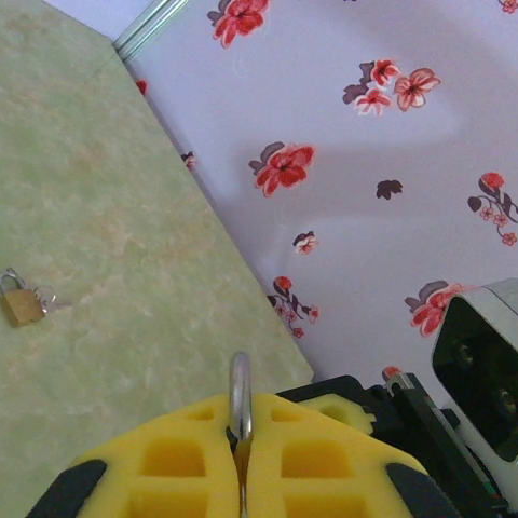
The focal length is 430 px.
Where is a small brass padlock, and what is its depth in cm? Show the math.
Location: (19, 302)
Edges: (1, 305), (32, 290)
Apparent span = sqrt((32 - 1)^2 + (305 - 290)^2) = 34 px
Physical span: about 2.4 cm
Depth = focal length * physical span / apparent span = 430 * 2.4 / 34 = 30.4 cm
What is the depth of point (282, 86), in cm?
73.4
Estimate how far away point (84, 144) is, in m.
0.51
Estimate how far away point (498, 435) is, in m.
0.13
